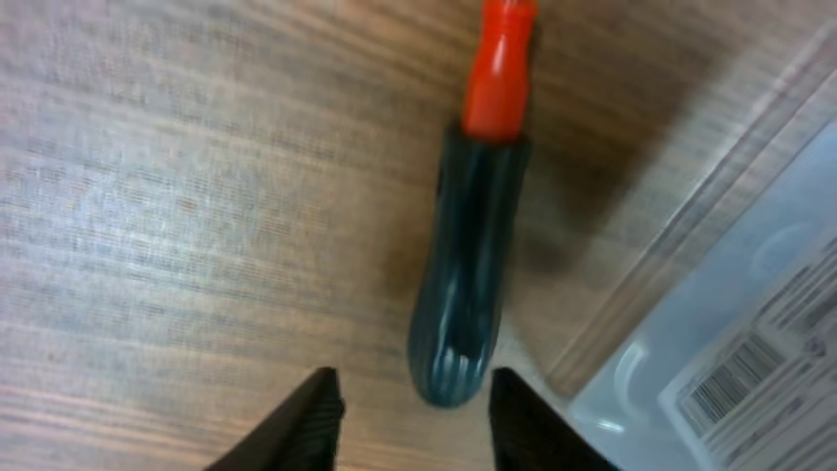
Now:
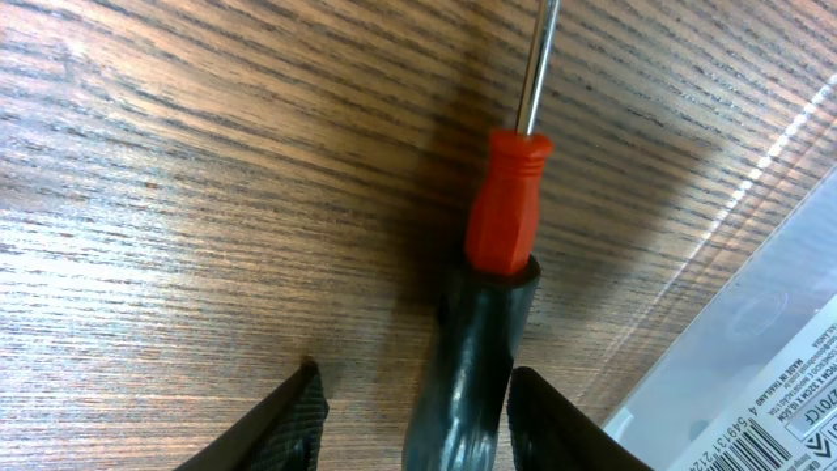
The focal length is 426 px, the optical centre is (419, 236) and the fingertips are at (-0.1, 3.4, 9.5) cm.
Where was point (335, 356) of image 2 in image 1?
[343, 232]
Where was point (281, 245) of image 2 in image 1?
[297, 111]
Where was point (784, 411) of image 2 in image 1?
[784, 319]
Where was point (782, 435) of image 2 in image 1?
[779, 342]
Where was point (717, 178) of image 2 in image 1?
[733, 87]
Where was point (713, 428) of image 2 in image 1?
[714, 344]
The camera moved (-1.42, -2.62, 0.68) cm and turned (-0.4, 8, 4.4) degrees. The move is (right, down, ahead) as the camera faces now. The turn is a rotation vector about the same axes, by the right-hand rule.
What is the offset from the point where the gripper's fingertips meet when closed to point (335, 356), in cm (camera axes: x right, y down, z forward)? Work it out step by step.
Match in image 1: (343, 232)
Lens distortion: small
Without the rotation = (343, 232) rotated by (0.4, -8, -4.4) degrees = (279, 237)
Shift in y = 237 − 356 = -119 px
Pixels from centre = 237 − 236 = 1 px
Depth = (focal length × move down − pixels from centre × move ahead) ÷ shift = (426 × (-2.62) − 1 × 0.68) ÷ (-119) = (-1116.12 − 0.68) ÷ (-119) = -1116.8 ÷ (-119) = 9.4 cm
Right of the camera = (x − centre x) × depth ÷ focal length = (335 − 419) × 9.4 ÷ 426 = -1.9 cm
Down from the camera = (y − centre y) × depth ÷ focal length = (356 − 236) × 9.4 ÷ 426 = 2.6 cm
From the fingertips = (right, down, depth) − fingertips = (-1.9, 2.6, 9.4) − (-0.1, 3.4, 9.5) = (-1.8, -0.8, -0.1) cm
Is that point where the fingertips would close? yes
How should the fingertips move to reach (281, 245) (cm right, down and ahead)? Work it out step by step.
Match in image 1: (297, 111)
Lens distortion: small
Without the rotation = (297, 111) rotated by (0.4, -8, -4.4) degrees = (219, 114)
Shift in y = 114 − 245 = -131 px
Pixels from centre = 114 − 236 = -122 px
Depth = (focal length × move down − pixels from centre × move ahead) ÷ shift = (426 × (-2.62) − (-122) × 0.68) ÷ (-131) = (-1116.12 − (-82.96)) ÷ (-131) = -1033.16 ÷ (-131) = 7.9 cm
Right of the camera = (x − centre x) × depth ÷ focal length = (281 − 419) × 7.9 ÷ 426 = -2.6 cm
Down from the camera = (y − centre y) × depth ÷ focal length = (245 − 236) × 7.9 ÷ 426 = 0.2 cm
From the fingertips = (right, down, depth) − fingertips = (-2.6, 0.2, 7.9) − (-0.1, 3.4, 9.5) = (-2.5, -3.2, -1.6) cm
Is that point where the fingertips would close? no
